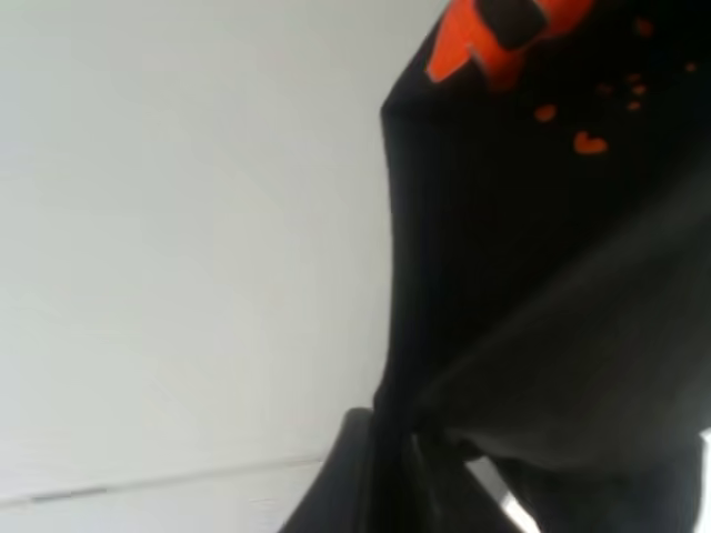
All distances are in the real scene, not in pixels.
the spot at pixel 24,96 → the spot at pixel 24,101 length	0.2 cm.
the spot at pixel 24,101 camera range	26.9 cm.
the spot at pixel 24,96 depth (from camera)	26.8 cm.
